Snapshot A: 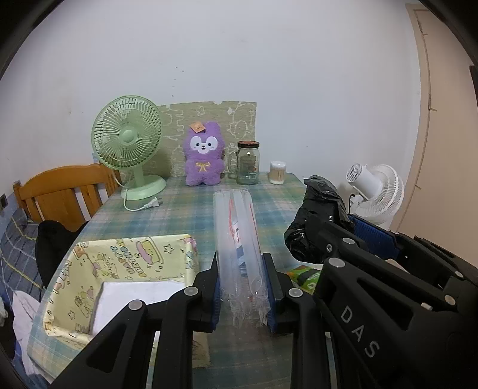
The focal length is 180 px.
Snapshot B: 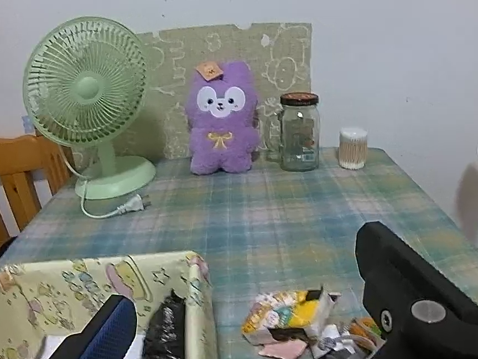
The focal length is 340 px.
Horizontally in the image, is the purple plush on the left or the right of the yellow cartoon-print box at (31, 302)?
right
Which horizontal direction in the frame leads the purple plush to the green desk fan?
left
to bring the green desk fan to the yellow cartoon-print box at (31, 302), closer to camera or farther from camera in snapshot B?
closer
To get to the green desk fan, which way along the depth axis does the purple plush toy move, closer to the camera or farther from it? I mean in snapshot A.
closer
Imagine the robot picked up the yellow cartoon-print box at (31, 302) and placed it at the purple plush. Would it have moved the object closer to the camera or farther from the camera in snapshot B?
farther
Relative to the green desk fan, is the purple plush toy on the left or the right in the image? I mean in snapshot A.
right
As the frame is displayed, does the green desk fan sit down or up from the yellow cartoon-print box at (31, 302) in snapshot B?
up
